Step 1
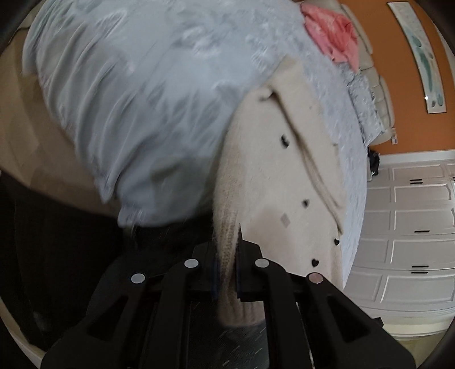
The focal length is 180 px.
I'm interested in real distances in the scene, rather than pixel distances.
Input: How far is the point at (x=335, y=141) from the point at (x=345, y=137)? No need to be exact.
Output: 0.25m
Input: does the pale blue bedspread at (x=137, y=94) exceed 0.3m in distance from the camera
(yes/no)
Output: no
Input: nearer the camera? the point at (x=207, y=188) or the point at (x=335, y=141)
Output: The point at (x=207, y=188), it seems.
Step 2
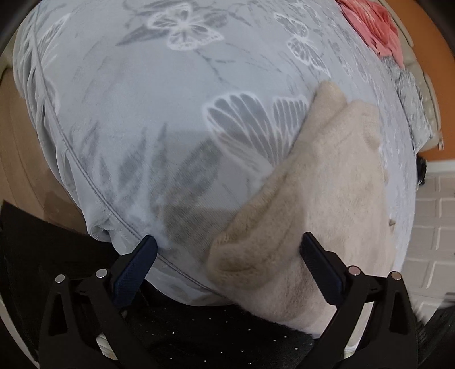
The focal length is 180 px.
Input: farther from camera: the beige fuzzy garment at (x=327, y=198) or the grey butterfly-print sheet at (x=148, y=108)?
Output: The beige fuzzy garment lies farther out.
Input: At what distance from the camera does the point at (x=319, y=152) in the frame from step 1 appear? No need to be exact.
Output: Around 0.35m.
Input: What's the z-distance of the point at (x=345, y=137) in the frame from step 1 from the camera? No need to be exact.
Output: I'd say 0.75m.
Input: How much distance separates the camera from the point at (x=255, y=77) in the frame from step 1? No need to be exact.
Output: Close to 0.30m.
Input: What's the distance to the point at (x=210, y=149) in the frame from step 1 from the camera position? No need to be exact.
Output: 0.24m or so.
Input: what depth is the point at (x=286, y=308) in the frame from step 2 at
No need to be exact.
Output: Approximately 0.11m.
